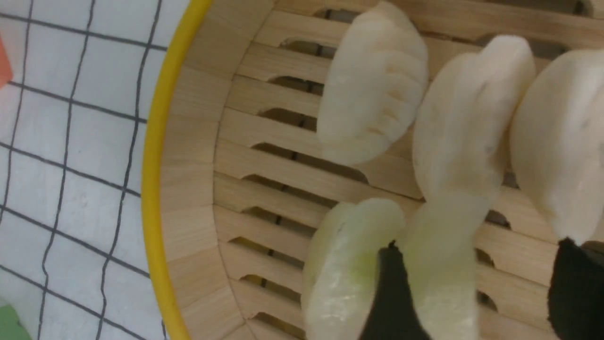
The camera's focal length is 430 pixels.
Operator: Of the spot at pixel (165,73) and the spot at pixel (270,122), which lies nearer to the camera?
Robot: The spot at pixel (165,73)
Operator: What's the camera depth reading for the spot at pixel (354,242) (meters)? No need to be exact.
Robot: About 0.14 m
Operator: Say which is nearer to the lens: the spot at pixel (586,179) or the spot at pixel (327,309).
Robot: The spot at pixel (586,179)
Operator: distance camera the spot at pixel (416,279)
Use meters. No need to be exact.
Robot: About 0.13 m
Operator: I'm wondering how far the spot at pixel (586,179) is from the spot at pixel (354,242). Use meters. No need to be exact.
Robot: About 0.07 m
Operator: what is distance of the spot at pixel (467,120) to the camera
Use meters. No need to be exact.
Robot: About 0.12 m
